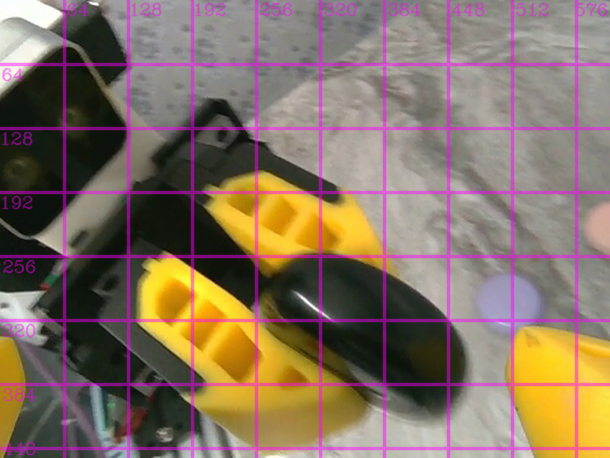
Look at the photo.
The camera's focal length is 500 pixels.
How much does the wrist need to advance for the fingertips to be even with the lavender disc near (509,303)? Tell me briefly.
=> 23.5cm in the pointing direction.
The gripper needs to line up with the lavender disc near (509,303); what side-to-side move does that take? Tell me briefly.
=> 19.7cm to the right, roughly.
